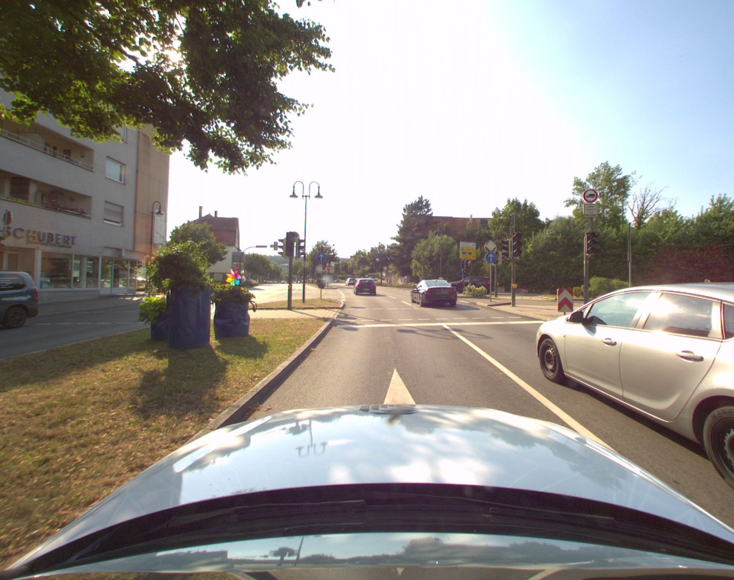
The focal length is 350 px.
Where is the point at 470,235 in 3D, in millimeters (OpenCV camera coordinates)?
(17138, -8831, 55482)

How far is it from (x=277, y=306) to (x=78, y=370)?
38.9ft

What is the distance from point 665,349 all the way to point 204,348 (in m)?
7.08

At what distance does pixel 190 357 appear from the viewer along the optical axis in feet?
20.4

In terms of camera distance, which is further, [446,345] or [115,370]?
[446,345]

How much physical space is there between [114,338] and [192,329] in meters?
2.69

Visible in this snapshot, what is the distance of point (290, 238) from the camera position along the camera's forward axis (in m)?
15.9

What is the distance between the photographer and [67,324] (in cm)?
1232

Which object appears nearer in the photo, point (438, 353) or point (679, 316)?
point (679, 316)

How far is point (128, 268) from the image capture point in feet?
81.2

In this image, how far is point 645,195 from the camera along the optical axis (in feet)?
168

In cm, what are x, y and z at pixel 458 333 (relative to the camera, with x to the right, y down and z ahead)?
(242, 112, 907)

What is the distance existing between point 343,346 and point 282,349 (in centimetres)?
136

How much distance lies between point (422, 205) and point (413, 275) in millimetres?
21152

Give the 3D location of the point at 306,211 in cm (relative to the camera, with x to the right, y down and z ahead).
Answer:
(-326, -423, 1882)

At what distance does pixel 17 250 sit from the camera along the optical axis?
1763cm

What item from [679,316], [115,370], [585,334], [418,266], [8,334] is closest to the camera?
[679,316]

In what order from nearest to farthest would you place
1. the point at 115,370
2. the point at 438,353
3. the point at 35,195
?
the point at 115,370, the point at 438,353, the point at 35,195

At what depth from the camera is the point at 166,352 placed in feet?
21.9

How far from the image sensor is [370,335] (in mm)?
9142

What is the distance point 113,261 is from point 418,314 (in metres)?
21.2

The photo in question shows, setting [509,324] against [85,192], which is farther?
[85,192]

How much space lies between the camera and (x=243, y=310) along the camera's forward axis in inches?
330
